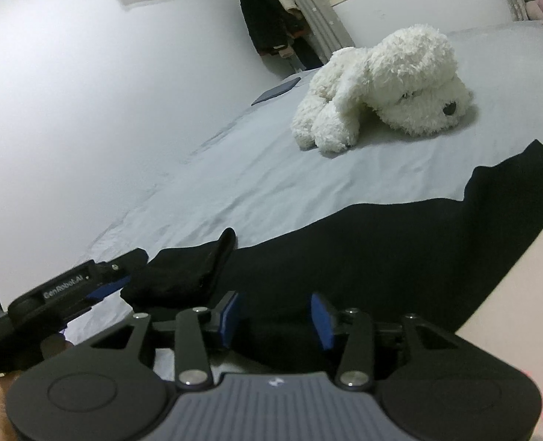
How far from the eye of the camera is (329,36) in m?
1.867

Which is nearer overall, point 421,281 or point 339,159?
point 421,281

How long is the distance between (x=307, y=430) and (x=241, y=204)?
0.318m

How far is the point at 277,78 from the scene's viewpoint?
224.7 centimetres

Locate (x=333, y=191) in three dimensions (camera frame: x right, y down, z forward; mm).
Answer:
(59, -29, 260)

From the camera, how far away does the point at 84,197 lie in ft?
4.425

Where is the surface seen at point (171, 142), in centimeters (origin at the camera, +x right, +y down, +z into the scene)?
(-66.0, -52.1, 168.8)

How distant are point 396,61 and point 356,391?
0.281 meters

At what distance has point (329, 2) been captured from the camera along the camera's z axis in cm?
176.5

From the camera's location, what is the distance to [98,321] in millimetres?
327

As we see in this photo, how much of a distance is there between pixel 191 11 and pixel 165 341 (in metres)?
2.409

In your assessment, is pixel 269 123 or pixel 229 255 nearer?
pixel 229 255

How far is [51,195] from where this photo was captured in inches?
47.67

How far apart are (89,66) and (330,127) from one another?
176.7 cm

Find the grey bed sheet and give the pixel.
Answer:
(235, 164)

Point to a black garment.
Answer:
[365,238]

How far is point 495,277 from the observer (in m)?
0.102

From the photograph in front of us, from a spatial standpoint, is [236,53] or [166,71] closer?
[166,71]

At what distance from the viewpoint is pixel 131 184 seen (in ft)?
5.041
